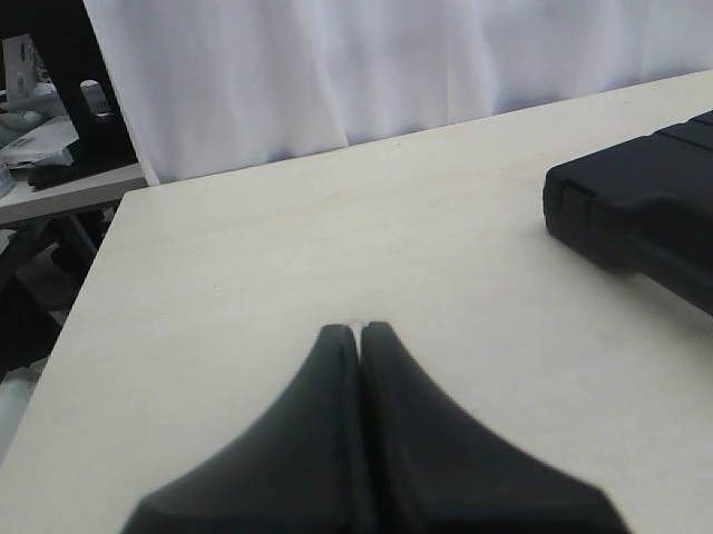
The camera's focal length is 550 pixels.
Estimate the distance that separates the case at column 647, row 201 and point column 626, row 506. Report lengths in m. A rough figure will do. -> Approx. 0.19 metres
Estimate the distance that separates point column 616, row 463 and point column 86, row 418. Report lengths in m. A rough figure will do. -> Approx. 0.32 metres
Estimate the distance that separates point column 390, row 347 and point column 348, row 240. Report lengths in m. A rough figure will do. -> Approx. 0.39 metres
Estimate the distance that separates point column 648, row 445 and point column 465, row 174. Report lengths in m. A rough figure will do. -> Approx. 0.33 metres
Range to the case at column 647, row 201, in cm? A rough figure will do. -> Approx. 36 centimetres
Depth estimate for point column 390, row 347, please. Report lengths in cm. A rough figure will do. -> Approx. 10 centimetres
